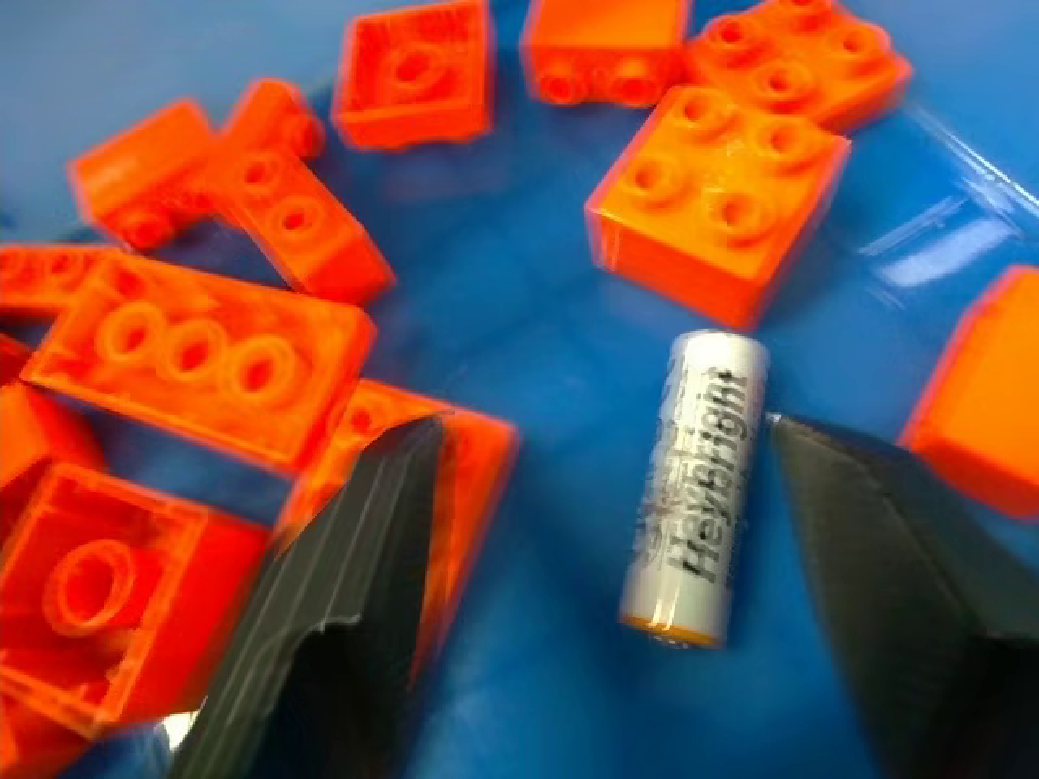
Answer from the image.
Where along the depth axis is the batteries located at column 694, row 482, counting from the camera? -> Approximately 3.8 inches.
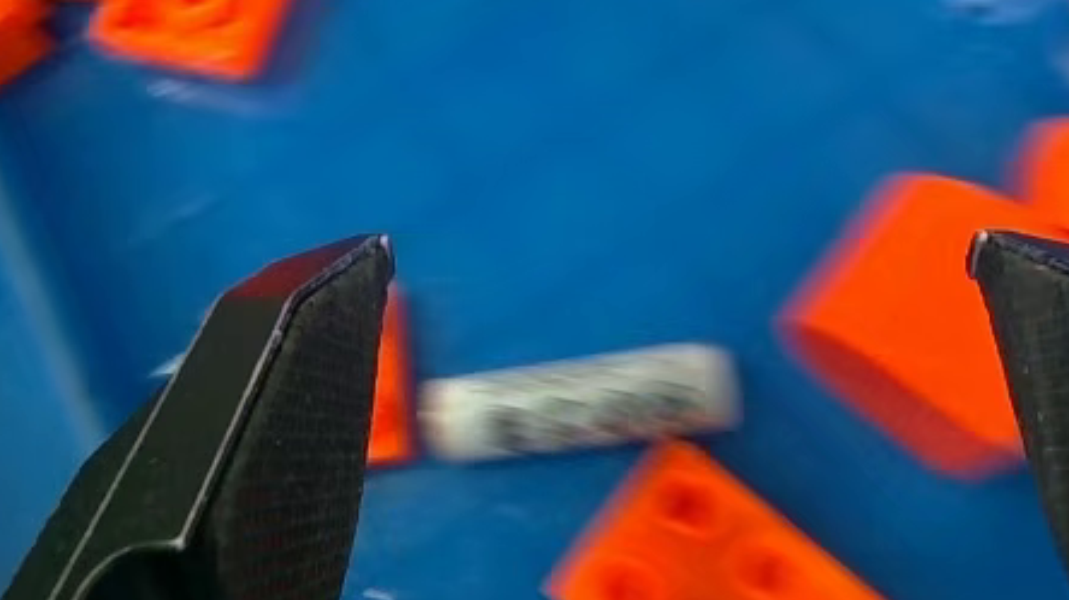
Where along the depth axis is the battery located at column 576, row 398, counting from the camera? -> Approximately 5.6 inches.
